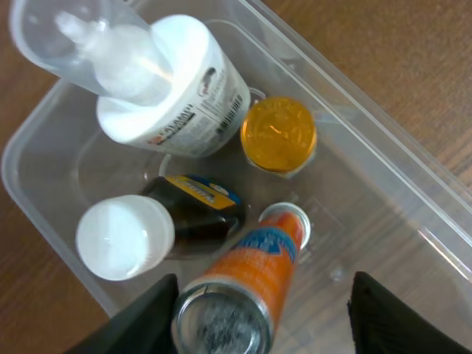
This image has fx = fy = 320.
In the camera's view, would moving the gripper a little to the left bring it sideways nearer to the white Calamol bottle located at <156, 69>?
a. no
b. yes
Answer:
b. yes
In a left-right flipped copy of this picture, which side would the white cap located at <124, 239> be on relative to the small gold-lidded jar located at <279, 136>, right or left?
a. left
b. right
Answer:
b. right
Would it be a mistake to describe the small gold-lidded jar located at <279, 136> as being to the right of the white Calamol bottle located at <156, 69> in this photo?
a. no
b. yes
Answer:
a. no
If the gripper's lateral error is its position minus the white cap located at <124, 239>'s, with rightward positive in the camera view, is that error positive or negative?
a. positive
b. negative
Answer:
a. positive
